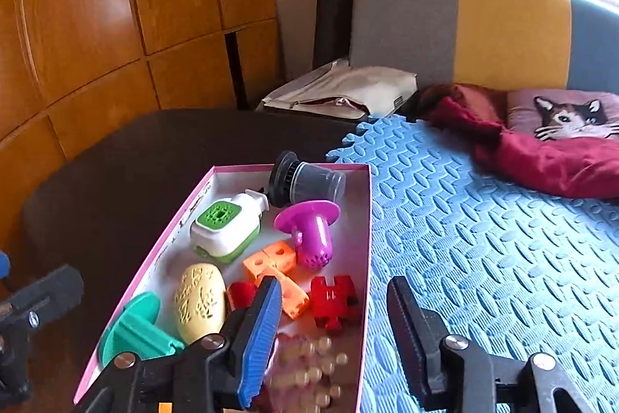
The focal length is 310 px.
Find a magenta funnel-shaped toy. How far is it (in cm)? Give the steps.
Pixel: (308, 219)
Edge pixels: (298, 262), (310, 200)
Apparent span = sqrt((310 - 298)^2 + (262 - 200)^2) = 63 px
True span ≈ 5.0 cm
Depth = focal length * true span / apparent span = 310 * 5.0 / 63 = 24.6 cm
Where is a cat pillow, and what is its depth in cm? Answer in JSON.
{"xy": [548, 114], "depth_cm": 61.0}
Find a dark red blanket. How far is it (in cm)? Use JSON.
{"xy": [576, 168], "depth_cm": 30.1}
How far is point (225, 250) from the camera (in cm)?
23.6
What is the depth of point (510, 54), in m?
0.74
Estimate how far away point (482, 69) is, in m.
0.80
